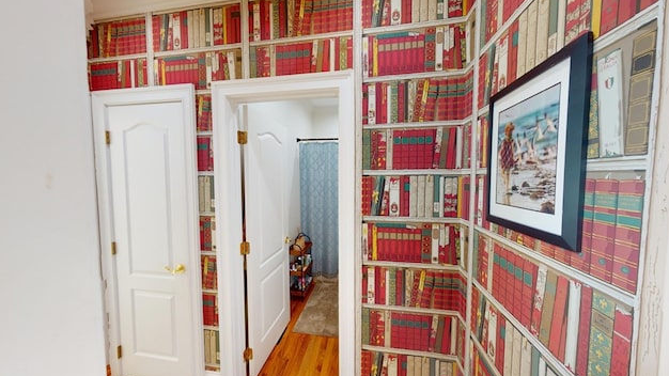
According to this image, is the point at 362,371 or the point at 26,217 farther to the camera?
the point at 362,371

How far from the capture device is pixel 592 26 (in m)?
0.57

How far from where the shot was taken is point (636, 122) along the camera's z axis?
1.55 ft

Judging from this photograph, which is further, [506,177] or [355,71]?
[355,71]

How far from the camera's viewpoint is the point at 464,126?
1307 millimetres

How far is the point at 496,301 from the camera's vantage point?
3.17 ft

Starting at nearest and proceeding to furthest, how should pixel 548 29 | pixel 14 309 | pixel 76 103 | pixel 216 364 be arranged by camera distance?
pixel 14 309, pixel 76 103, pixel 548 29, pixel 216 364

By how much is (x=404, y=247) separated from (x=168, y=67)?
1.86m

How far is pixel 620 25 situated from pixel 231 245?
182cm

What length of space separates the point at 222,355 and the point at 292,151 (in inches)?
73.8

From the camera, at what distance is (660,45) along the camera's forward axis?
0.44m

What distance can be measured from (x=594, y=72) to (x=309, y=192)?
298cm

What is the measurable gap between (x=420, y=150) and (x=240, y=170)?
116 centimetres

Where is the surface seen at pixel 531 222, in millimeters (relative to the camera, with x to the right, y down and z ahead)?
(567, 100, 732)

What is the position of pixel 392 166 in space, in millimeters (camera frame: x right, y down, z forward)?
(325, -122, 1420)

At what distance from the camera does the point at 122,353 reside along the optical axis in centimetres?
183

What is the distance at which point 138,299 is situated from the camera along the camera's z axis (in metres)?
1.78

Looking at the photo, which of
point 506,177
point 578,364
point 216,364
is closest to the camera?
point 578,364

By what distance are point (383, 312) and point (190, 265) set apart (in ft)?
4.16

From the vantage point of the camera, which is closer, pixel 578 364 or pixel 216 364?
pixel 578 364

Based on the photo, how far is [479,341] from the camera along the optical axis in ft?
3.61

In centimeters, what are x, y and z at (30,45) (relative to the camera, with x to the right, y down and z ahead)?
(-36, -17, 30)

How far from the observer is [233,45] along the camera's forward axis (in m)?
1.55
